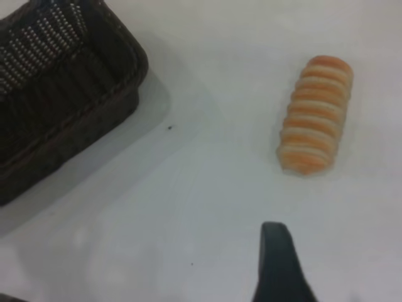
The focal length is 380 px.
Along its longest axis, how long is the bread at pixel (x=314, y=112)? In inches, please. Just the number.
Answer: 5.7
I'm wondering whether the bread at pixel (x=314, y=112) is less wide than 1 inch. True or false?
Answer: false
